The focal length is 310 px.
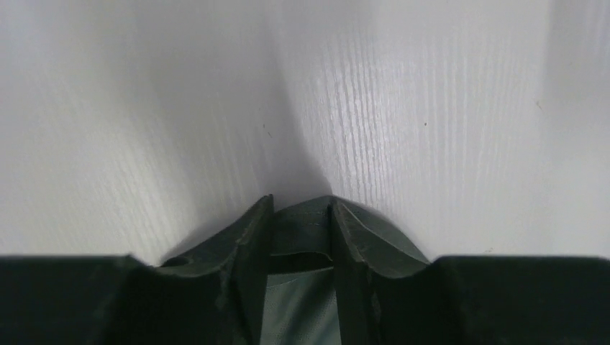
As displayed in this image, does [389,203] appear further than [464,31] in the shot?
Yes

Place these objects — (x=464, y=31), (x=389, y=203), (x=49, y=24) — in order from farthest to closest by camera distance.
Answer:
1. (x=389, y=203)
2. (x=464, y=31)
3. (x=49, y=24)

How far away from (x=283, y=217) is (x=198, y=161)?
46 mm

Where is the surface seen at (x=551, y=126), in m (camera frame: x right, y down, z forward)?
(0.125, -0.024, 0.158)

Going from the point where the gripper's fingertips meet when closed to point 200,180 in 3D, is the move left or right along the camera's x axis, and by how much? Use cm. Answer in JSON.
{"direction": "left", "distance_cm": 4.5}

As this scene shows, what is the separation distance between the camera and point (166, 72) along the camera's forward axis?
0.124 m

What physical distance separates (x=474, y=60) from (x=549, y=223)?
114 millimetres

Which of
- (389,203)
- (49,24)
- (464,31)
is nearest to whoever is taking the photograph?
(49,24)

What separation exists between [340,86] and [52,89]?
4.54 inches

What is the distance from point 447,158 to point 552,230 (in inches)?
3.59

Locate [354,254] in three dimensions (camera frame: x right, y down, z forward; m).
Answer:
(0.013, 0.023, 0.087)

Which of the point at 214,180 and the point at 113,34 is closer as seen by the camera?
the point at 113,34

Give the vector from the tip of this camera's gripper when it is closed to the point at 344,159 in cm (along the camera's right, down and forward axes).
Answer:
(2.1, -2.4, -0.1)

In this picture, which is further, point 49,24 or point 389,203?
point 389,203

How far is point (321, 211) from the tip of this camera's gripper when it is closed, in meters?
0.011

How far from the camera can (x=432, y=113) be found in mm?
146

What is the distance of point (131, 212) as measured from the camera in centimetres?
14.3

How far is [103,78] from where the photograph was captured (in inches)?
4.77

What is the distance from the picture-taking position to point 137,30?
0.117 metres

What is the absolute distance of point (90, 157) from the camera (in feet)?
0.431

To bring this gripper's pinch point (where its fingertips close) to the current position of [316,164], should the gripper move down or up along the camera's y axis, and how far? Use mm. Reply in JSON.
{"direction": "up", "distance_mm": 21}

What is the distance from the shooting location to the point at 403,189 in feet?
0.522

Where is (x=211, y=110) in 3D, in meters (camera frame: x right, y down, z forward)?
(-0.041, -0.027, 0.131)

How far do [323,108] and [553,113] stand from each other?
4.67 inches

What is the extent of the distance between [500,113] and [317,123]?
0.298 ft

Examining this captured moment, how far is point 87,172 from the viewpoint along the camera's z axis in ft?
0.438

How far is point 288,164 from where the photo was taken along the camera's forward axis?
0.145m
